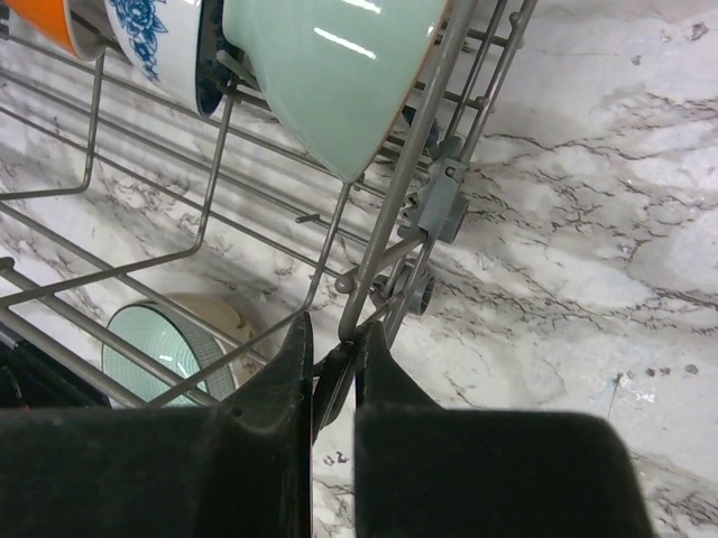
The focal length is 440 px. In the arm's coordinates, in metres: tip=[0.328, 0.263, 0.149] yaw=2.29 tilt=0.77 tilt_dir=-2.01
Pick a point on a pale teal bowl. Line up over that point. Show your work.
Pale teal bowl: pixel (334, 62)
Spot straight below the gripper: (391, 297)
Gap right in the image: about 0.000 m
Gap up in the image: about 0.085 m
Image right, in the arm's axes = (cos(yaw), sin(yaw)) = (cos(2.29), sin(2.29)) = (-0.659, 0.752)
Image up, in the arm's axes = (-sin(yaw), cos(yaw)) = (-0.752, -0.659)
Move = gap right * image right + gap up * image up = 0.000 * (-0.659, 0.752) + 0.085 * (-0.752, -0.659) = (-0.064, -0.056) m
Goal = tip + move = (0.328, 0.263) + (-0.064, -0.056) = (0.264, 0.207) m
Length of the move = sqrt((-0.064)^2 + (-0.056)^2) = 0.085 m
Lined up before moving (within 0.02 m)? 0.085 >= 0.02, so no
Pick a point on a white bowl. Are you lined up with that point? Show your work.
White bowl: pixel (171, 38)
Spot straight below the gripper: (391, 297)
Gap right in the image: about -0.070 m
Gap up in the image: about 0.104 m
Image right, in the arm's axes = (cos(yaw), sin(yaw)) = (cos(2.29), sin(2.29)) = (-0.659, 0.752)
Image up, in the arm's axes = (-sin(yaw), cos(yaw)) = (-0.752, -0.659)
Move = gap right * image right + gap up * image up = -0.070 * (-0.659, 0.752) + 0.104 * (-0.752, -0.659) = (-0.032, -0.121) m
Goal = tip + move = (0.328, 0.263) + (-0.032, -0.121) = (0.296, 0.142) m
Length of the move = sqrt((-0.032)^2 + (-0.121)^2) = 0.125 m
Lined up (within 0.02 m)? 0.125 >= 0.02, so no
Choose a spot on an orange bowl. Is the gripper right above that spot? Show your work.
Orange bowl: pixel (58, 19)
Spot straight below the gripper: (391, 297)
Gap right in the image: about -0.145 m
Gap up in the image: about 0.126 m
Image right, in the arm's axes = (cos(yaw), sin(yaw)) = (cos(2.29), sin(2.29)) = (-0.659, 0.752)
Image up, in the arm's axes = (-sin(yaw), cos(yaw)) = (-0.752, -0.659)
Move = gap right * image right + gap up * image up = -0.145 * (-0.659, 0.752) + 0.126 * (-0.752, -0.659) = (0.001, -0.192) m
Goal = tip + move = (0.328, 0.263) + (0.001, -0.192) = (0.329, 0.071) m
Length of the move = sqrt(0.001^2 + (-0.192)^2) = 0.192 m
Lined up (within 0.02 m)? 0.192 >= 0.02, so no
